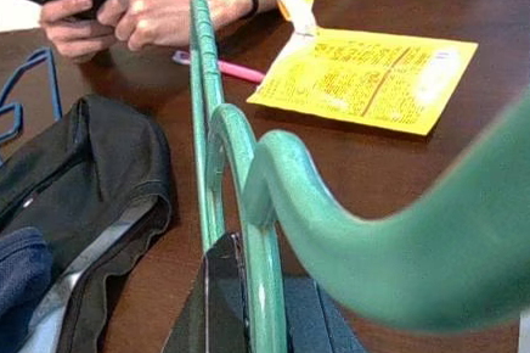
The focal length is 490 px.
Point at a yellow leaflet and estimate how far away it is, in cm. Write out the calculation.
Location: (365, 77)
Opposite edges: (278, 58), (452, 90)
Span in the image = √((452 − 278)² + (90 − 58)²) = 177 px
Actual span ≈ 13.7 cm
Distance = focal length × actual span ÷ span in the image = 490 × 13.7 ÷ 177 = 37.9 cm
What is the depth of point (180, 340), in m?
0.07
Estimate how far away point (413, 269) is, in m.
0.04
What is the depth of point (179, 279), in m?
0.29
